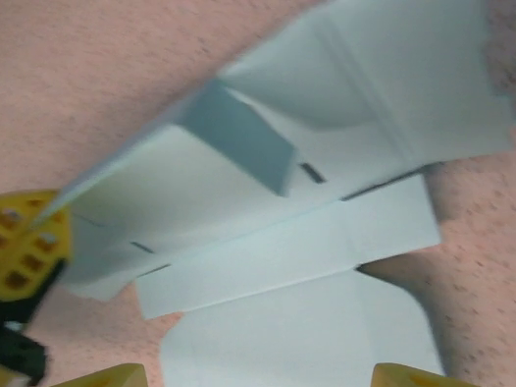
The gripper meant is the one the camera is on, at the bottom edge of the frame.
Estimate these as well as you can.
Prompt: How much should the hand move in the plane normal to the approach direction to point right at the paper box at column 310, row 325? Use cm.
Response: It's 3.4 cm right and 8.0 cm down in the gripper's frame.

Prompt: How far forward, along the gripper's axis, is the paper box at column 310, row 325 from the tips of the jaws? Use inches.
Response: Roughly 4.8 in ahead of the tips.

